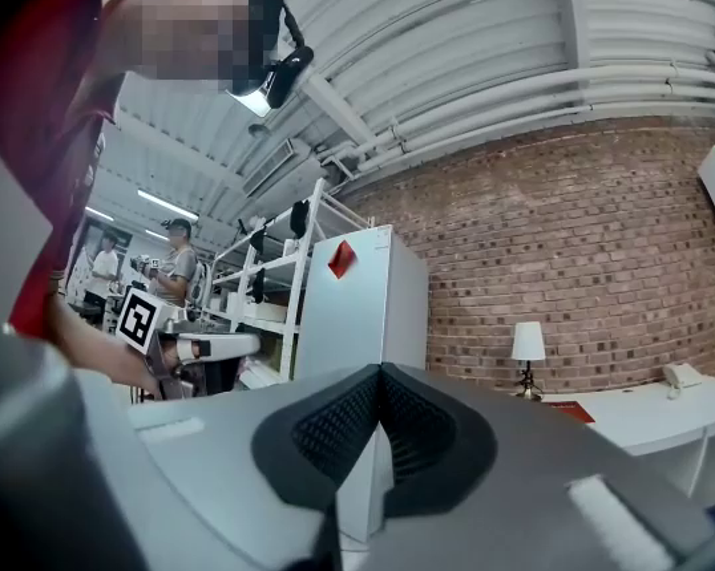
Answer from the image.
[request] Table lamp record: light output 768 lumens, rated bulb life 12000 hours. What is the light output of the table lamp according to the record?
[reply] 768 lumens
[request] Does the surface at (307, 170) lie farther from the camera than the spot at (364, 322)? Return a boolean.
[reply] True
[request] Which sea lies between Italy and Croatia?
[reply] The Adriatic Sea lies between Italy and Croatia.
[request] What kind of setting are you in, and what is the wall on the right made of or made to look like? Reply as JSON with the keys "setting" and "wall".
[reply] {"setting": "indoor workshop or lab", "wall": "brick"}
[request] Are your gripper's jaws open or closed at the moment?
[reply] My gripper's jaws look closed, with their tips meeting.
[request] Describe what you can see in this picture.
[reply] A gripper points into an indoor workspace with a pale fridge-like cabinet bearing a red diamond-shaped decoration, white shelving, a brick wall, a white-shaded lamp and a phone on a white table, and a few people on the left.
